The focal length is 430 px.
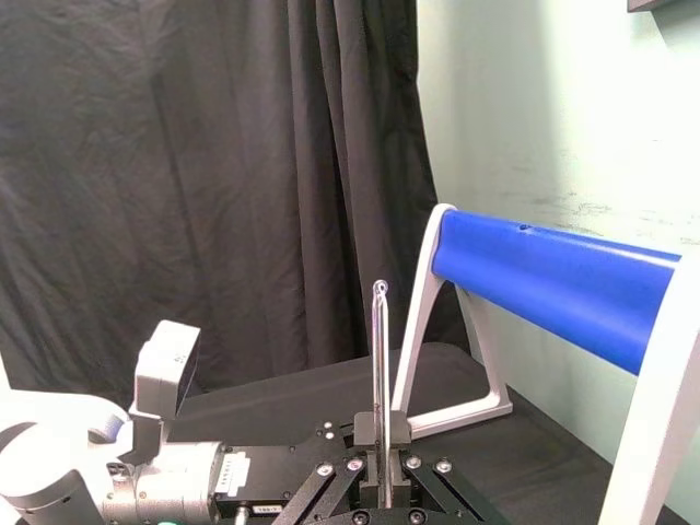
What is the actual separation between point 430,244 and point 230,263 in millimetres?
808

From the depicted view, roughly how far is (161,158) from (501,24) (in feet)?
2.824

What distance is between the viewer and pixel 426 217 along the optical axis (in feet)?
3.280

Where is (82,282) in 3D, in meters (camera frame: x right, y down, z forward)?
(-0.754, 0.037, 1.186)

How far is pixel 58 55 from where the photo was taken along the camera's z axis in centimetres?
105.6

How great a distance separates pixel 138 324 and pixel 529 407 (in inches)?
41.86

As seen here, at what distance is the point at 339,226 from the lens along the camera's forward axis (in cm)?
100.4

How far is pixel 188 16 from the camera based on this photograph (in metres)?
1.026

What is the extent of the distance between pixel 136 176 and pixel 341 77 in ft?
2.069

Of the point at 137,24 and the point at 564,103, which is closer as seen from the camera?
the point at 564,103

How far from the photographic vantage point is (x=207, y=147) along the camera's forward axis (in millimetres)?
1095

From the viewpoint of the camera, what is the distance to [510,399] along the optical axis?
0.576 metres

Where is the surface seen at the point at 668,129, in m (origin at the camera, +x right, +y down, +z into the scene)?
(0.436, -0.194, 0.591)

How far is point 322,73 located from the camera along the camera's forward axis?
93.6 centimetres

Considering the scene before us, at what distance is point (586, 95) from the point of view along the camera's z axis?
28.14 inches

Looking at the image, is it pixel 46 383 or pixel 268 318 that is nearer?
pixel 268 318

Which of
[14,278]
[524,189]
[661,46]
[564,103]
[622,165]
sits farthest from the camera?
[14,278]

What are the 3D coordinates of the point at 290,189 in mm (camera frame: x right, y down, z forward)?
(-156, -194, 1050)

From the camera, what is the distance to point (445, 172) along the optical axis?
4.051 ft

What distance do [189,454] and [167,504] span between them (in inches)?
1.34

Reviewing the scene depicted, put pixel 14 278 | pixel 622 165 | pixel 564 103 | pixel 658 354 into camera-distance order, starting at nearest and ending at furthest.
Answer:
1. pixel 658 354
2. pixel 622 165
3. pixel 564 103
4. pixel 14 278

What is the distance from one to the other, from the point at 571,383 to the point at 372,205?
553 mm

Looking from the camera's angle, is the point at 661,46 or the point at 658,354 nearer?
the point at 658,354
